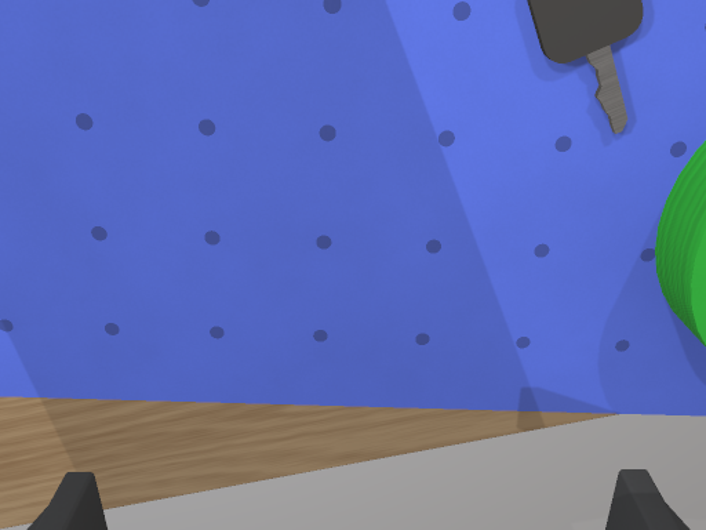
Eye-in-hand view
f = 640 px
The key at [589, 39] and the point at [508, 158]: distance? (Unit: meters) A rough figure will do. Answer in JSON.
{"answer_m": 0.04}
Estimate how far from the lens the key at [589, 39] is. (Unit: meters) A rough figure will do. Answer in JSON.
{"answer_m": 0.18}
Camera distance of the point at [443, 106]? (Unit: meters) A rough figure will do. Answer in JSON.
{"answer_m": 0.19}
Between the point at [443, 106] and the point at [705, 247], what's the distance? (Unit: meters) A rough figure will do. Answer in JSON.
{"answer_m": 0.09}
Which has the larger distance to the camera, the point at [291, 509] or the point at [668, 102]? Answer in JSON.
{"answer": "point at [291, 509]"}
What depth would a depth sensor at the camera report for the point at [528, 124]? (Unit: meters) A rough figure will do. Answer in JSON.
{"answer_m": 0.19}
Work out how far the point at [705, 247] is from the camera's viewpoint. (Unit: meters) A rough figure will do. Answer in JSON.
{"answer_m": 0.18}
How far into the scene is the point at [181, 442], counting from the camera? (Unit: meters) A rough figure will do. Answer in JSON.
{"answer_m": 0.24}
